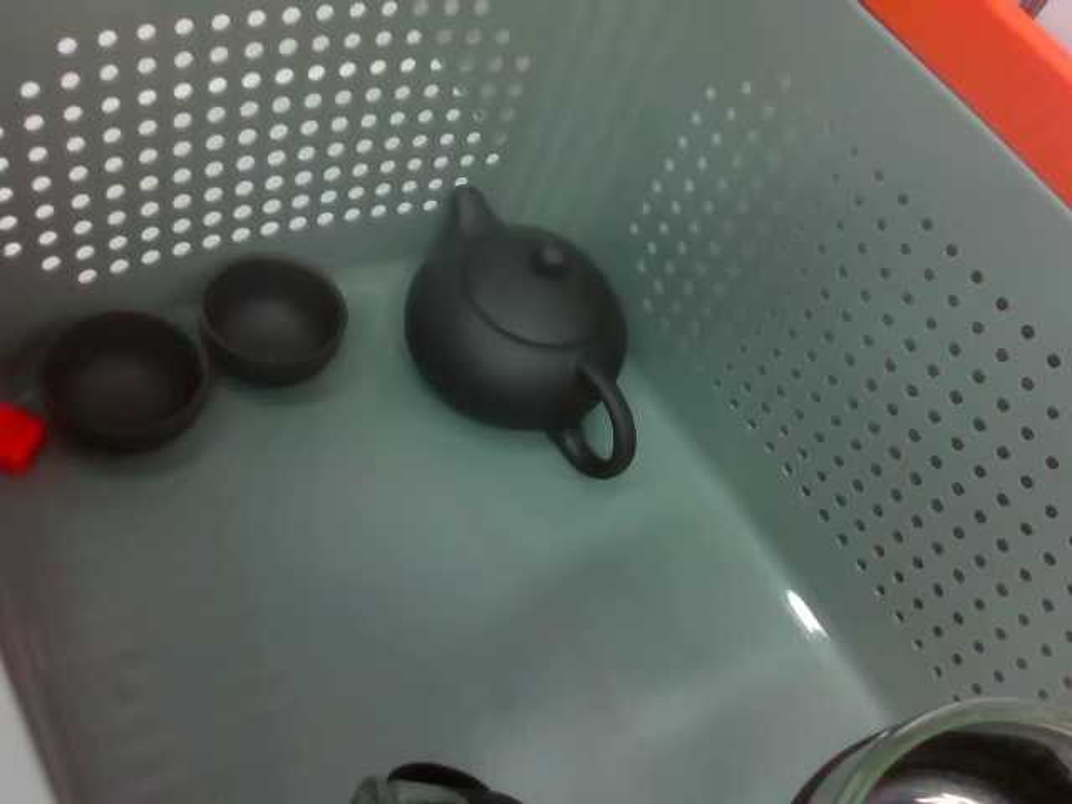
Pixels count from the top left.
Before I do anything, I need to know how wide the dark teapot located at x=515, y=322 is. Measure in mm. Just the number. 78
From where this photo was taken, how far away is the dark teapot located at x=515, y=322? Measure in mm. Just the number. 338
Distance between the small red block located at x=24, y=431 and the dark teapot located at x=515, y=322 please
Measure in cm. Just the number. 15.2
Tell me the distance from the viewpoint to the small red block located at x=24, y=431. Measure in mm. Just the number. 304
